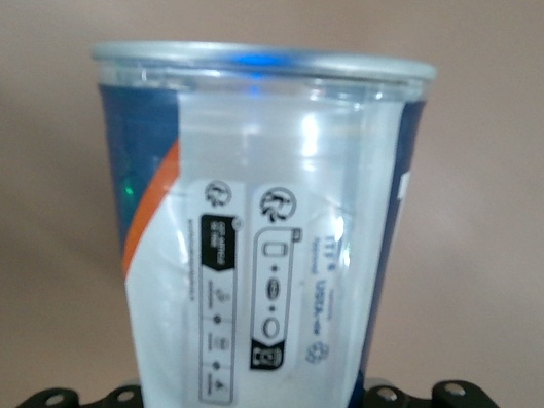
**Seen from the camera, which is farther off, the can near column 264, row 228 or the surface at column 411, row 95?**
the surface at column 411, row 95

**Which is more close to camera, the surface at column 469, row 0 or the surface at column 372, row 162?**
the surface at column 372, row 162

